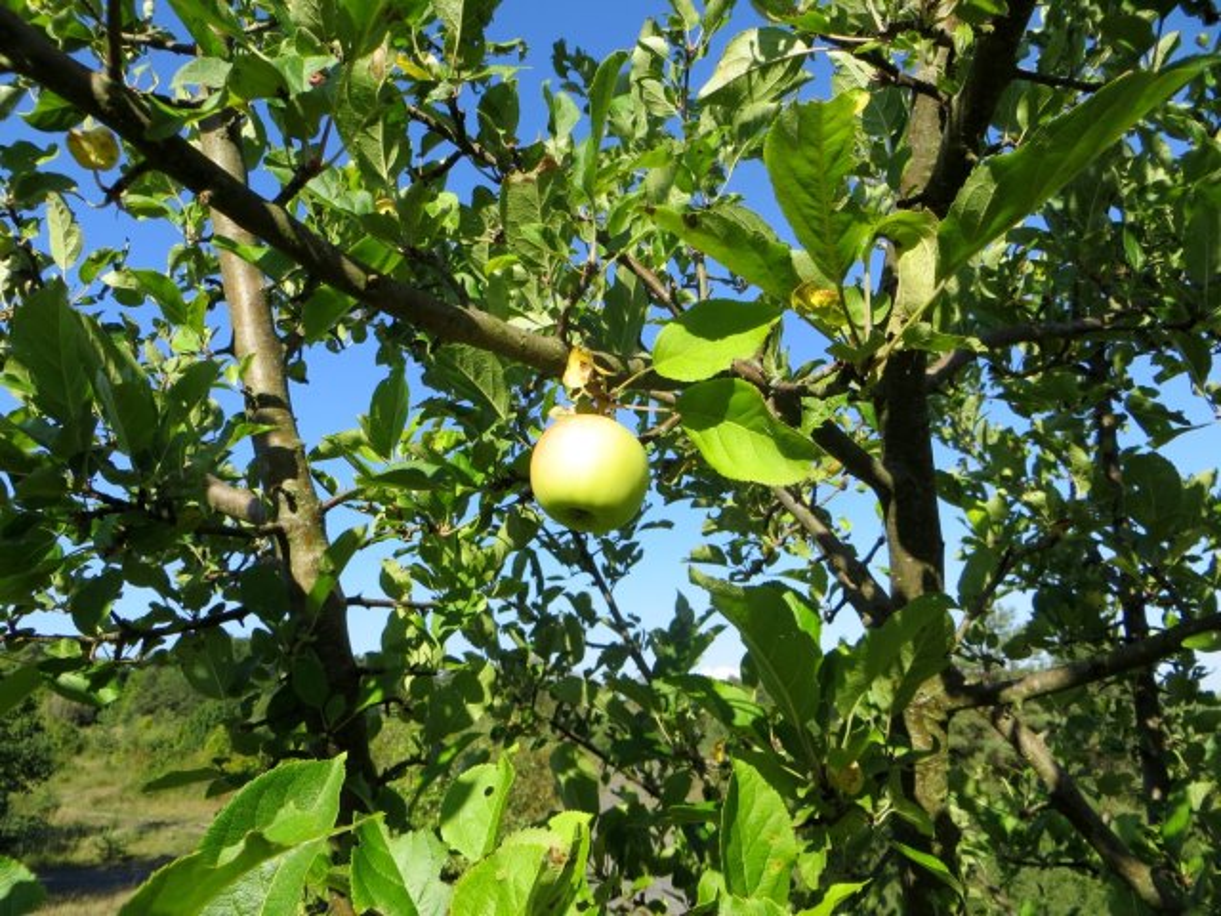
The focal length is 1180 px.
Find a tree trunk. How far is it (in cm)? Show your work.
Pixel: (289, 489)
Endpoints: (208, 123), (357, 804)
Apparent span = √((357 − 208)² + (804 − 123)²) = 697 px
Actual span ≈ 57.9 cm
Depth = focal length × actual span ÷ apparent span = 1180 × 57.9 ÷ 697 = 98.0 cm
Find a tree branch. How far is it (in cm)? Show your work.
Pixel: (1019, 336)
Endpoints: (926, 373), (1136, 325)
Apparent span = √((1136 − 926)² + (373 − 325)²) = 215 px
Actual span ≈ 17.3 cm
Depth = focal length × actual span ÷ apparent span = 1180 × 17.3 ÷ 215 = 94.9 cm
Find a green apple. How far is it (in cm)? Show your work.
Pixel: (590, 474)
Endpoints: (548, 428), (630, 520)
Apparent span = √((630 − 548)² + (520 − 428)²) = 123 px
Actual span ≈ 7.5 cm
Depth = focal length × actual span ÷ apparent span = 1180 × 7.5 ÷ 123 = 72.0 cm
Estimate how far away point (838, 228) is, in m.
0.59
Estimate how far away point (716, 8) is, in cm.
97.8
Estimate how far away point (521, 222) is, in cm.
75.5
